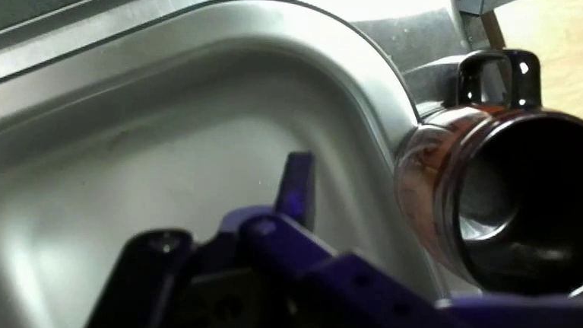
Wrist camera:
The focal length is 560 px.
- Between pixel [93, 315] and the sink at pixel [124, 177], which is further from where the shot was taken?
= sink at pixel [124, 177]
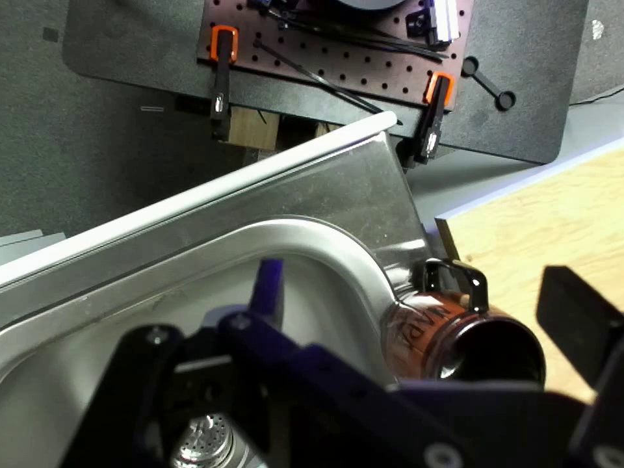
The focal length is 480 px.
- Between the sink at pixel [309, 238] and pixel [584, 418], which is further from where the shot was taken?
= sink at pixel [309, 238]
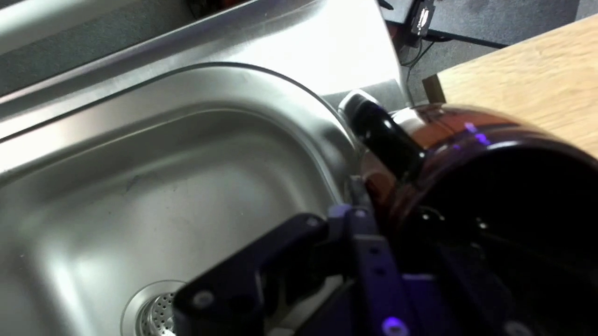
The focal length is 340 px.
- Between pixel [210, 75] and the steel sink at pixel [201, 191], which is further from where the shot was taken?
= steel sink at pixel [201, 191]
